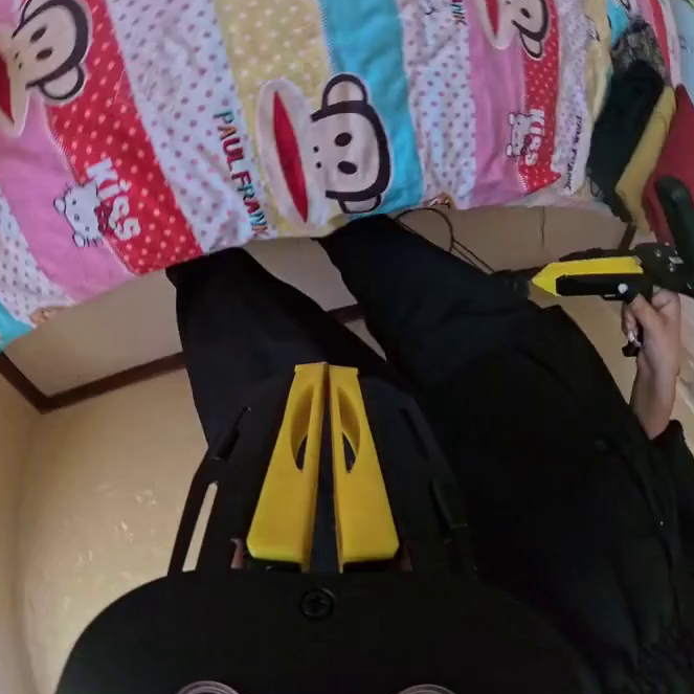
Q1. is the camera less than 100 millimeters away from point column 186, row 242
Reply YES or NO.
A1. NO

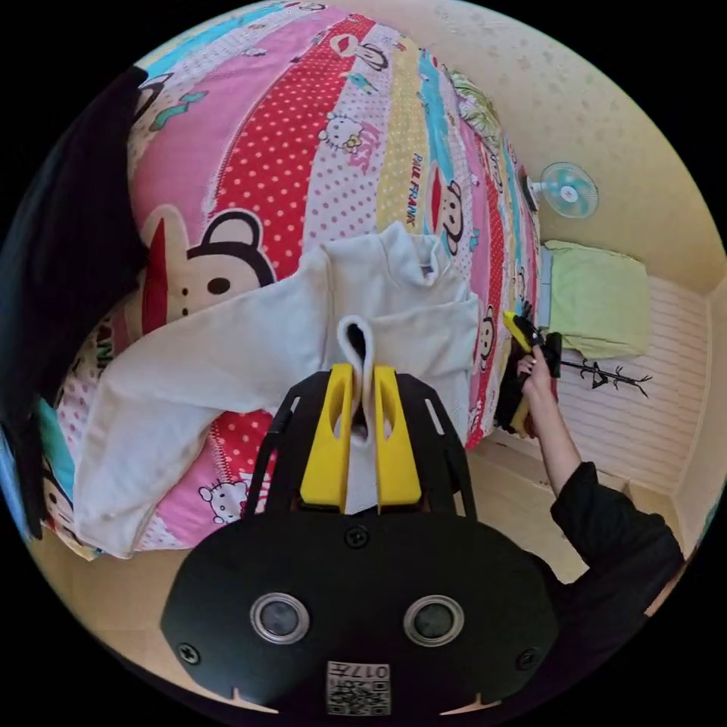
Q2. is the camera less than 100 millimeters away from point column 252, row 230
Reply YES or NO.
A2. NO

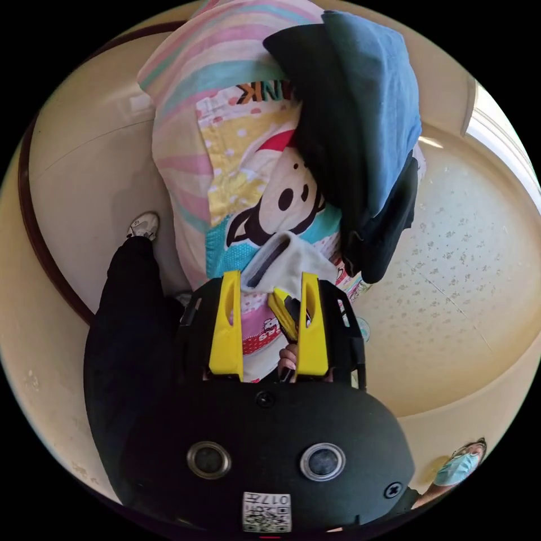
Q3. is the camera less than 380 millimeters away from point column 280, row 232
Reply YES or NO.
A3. YES

